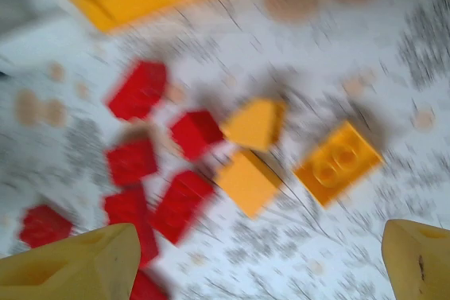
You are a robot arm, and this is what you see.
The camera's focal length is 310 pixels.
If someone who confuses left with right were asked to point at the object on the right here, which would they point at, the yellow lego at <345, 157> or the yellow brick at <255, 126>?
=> the yellow brick
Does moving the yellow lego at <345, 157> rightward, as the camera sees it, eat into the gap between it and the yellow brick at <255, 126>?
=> no
